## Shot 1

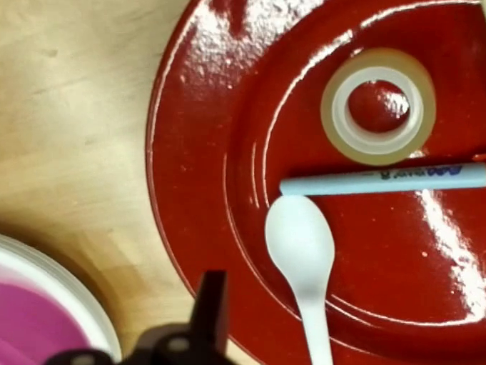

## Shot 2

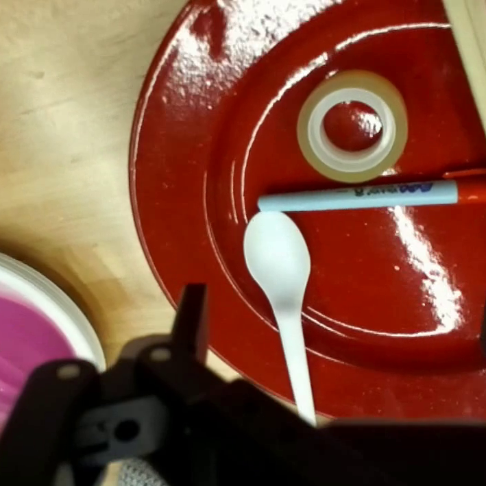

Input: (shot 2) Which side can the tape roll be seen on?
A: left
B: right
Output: B: right
